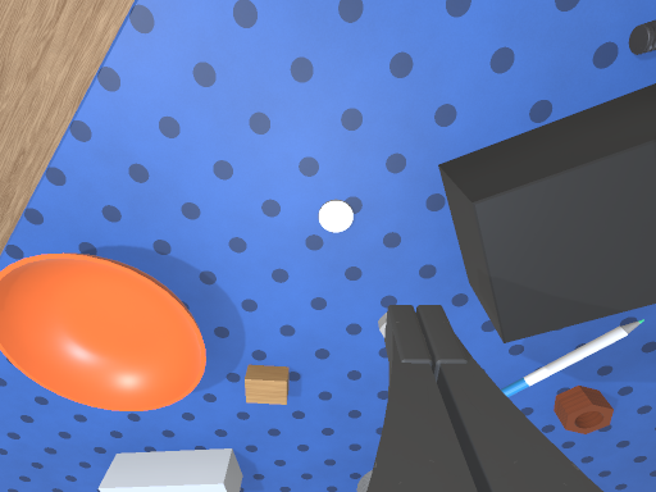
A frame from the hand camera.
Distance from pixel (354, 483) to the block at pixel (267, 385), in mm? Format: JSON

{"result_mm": 175}

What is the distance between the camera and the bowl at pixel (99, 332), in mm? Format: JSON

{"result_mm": 247}

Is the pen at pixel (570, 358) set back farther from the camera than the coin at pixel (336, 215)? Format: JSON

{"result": true}

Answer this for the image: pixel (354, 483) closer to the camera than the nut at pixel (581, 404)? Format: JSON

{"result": false}

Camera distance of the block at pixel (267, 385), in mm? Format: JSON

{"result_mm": 256}

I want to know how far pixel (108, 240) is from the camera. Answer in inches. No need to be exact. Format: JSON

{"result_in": 8}

